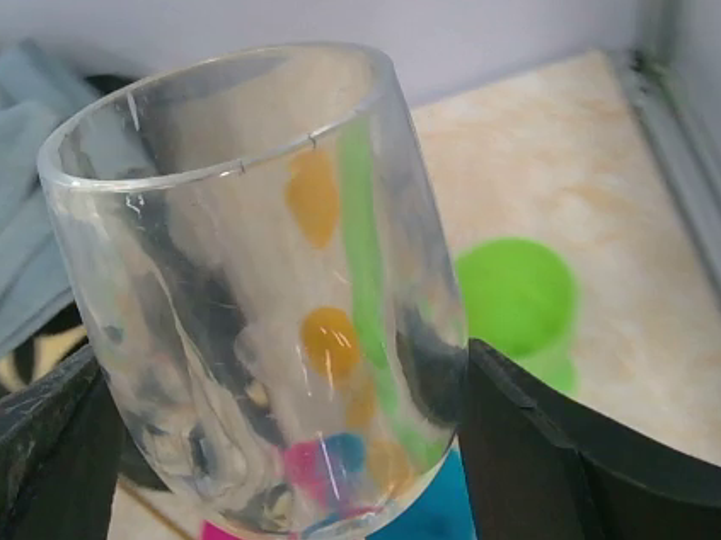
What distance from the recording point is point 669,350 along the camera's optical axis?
1.757 feet

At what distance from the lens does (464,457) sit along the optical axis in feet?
0.481

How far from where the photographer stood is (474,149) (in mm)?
672

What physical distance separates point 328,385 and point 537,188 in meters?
0.560

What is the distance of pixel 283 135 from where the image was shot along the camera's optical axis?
0.138 meters

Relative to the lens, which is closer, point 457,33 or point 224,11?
point 224,11

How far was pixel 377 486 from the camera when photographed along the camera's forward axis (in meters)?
0.118

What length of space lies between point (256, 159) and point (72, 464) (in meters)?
0.058

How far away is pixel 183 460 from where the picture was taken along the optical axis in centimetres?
11.2

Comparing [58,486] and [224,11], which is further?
[224,11]

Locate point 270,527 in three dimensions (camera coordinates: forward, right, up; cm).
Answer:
(11.7, -1.6, -4.5)

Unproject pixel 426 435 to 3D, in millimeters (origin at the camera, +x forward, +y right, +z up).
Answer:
(121, 12, -30)

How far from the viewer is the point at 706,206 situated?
59.2 centimetres

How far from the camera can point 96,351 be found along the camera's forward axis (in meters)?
0.115

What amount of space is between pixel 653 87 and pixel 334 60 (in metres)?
0.635

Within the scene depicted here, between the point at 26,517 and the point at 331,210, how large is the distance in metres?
0.059

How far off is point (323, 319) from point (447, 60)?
2.042 ft

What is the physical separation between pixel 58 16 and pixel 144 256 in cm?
58.4

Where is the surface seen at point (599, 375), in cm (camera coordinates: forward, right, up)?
(54.2, 18.8, -8.4)

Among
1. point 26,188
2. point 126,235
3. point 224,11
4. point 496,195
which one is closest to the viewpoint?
point 126,235

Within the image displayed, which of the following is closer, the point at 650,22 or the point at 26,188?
the point at 26,188

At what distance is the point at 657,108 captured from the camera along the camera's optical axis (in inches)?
25.93

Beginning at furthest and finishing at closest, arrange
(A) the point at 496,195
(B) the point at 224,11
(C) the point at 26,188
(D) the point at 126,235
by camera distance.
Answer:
1. (A) the point at 496,195
2. (B) the point at 224,11
3. (C) the point at 26,188
4. (D) the point at 126,235
